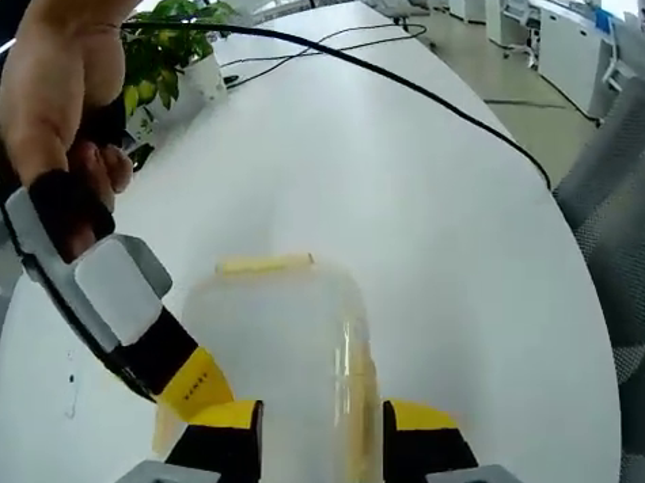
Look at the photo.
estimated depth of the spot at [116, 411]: 20 cm
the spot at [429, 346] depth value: 18 cm
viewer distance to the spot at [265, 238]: 28 cm
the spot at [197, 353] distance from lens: 10 cm
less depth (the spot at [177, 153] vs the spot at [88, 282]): The spot at [88, 282]
